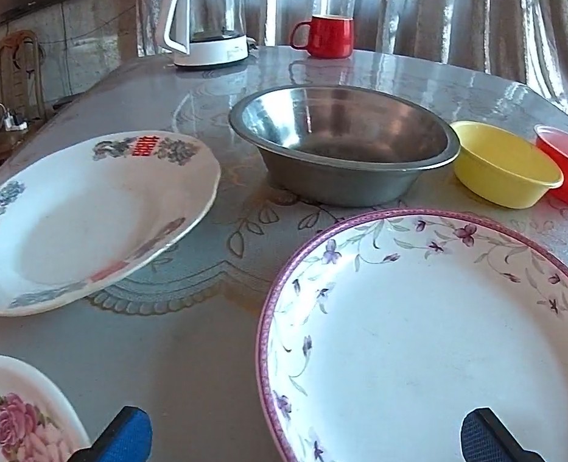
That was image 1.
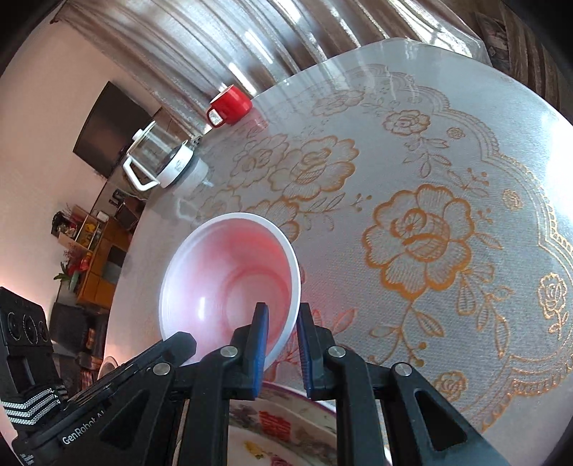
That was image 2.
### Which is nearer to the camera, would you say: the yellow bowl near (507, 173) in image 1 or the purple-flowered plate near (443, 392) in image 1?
the purple-flowered plate

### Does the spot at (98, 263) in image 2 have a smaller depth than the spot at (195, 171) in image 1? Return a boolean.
false

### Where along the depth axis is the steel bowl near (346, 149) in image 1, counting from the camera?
12.7 inches

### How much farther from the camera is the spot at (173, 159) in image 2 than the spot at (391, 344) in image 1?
12.2 inches

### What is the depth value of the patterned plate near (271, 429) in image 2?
3.6 inches

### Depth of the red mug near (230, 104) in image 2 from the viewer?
17.7 inches

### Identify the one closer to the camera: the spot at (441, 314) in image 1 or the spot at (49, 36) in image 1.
the spot at (441, 314) in image 1

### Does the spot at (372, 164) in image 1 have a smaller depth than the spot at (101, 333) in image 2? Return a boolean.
true

